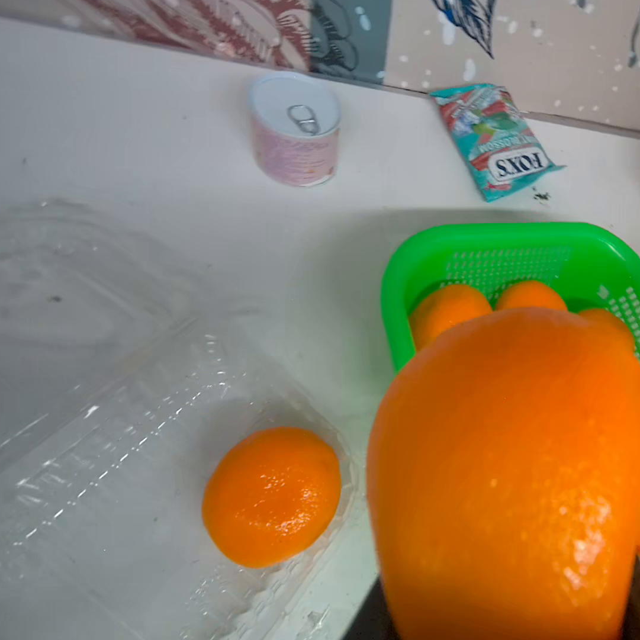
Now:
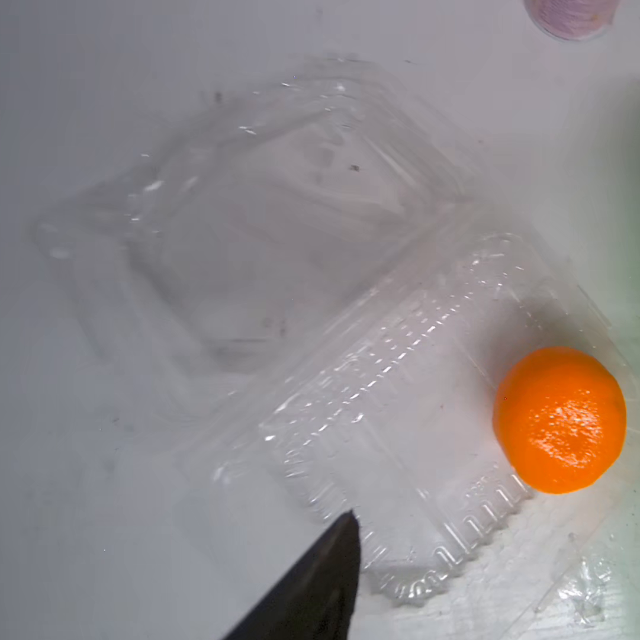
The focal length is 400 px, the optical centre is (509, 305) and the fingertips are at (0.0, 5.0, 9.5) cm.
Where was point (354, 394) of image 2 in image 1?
[30, 530]
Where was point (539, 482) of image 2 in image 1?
[251, 558]
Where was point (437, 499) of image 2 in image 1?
[146, 625]
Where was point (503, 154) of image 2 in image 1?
[229, 275]
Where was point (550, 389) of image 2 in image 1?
[254, 464]
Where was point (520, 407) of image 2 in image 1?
[224, 488]
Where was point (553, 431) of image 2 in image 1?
[257, 500]
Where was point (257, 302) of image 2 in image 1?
out of view
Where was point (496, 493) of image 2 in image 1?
[221, 595]
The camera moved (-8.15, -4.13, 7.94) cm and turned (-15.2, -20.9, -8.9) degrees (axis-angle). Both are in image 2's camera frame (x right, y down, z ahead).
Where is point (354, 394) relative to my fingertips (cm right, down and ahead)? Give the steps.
Same point in image 1: (30, 530)
Lens distortion: small, but non-square pixels can throw off triangulation
Depth ≈ 24.9 cm
Right of the camera ≈ -9.7 cm
Down from the camera ≈ 5.2 cm
From the fingertips = (right, down, depth) - fingertips = (-9.7, 5.2, 24.9) - (0.0, 5.0, 9.5) = (-9.7, 0.2, 15.4) cm
Between the fingers? no
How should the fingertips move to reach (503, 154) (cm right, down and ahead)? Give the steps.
Same point in image 1: (229, 275)
Lens distortion: small
Corrected for the turn = (229, 275) rotated by (15.2, 20.9, 8.9) degrees = (413, 148)
Shift in x = 413 - 503 = -90 px
Pixels from centre = 413 - 509 = -96 px
Depth = (focal length · move right - pixels from centre · move ahead) / shift = (400 · (-8.15) - (-96) · 7.94) / (-90) = (-3260 - (-762.24)) / (-90) = -2497.76 / (-90) = 27.8 cm
Right of the camera ≈ -0.4 cm
Down from the camera ≈ -9.8 cm
From the fingertips = (right, down, depth) - fingertips = (-0.4, -9.8, 27.8) - (0.0, 5.0, 9.5) = (-0.4, -14.8, 18.3) cm
Between the fingers? no
